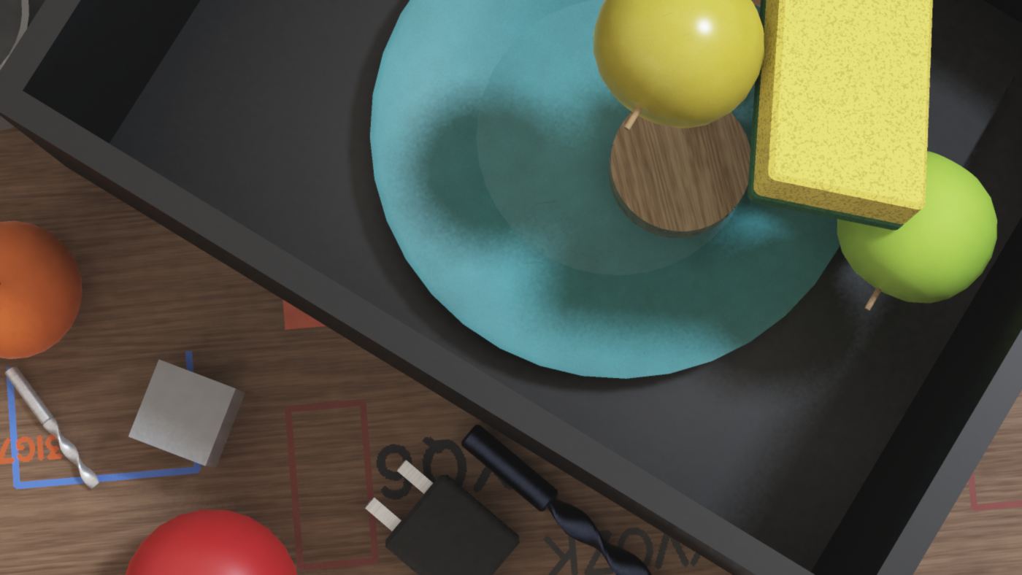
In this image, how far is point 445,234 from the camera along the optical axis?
1015 mm

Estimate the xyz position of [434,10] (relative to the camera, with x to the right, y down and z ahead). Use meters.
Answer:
(-0.035, -0.127, 1.022)

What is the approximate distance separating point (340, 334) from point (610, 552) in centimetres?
15.8

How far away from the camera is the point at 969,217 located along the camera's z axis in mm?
900

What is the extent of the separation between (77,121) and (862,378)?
0.370 metres

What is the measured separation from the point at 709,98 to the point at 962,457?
0.554 feet

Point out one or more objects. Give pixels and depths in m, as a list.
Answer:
- plate [544, 209]: 1.026 m

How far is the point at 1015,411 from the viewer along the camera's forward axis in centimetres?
102.4

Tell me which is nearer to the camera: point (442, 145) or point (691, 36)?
point (691, 36)

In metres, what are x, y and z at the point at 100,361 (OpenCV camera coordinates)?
(-0.188, 0.034, 1.025)

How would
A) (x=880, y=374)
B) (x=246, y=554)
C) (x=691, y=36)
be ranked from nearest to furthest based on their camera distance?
(x=691, y=36) < (x=246, y=554) < (x=880, y=374)

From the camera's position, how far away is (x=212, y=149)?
1.032 m

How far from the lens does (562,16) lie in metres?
1.034

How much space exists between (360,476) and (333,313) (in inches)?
7.10

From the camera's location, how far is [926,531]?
850 mm

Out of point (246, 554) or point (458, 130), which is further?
point (458, 130)

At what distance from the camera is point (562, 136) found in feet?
3.375

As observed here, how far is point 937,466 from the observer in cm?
85.8
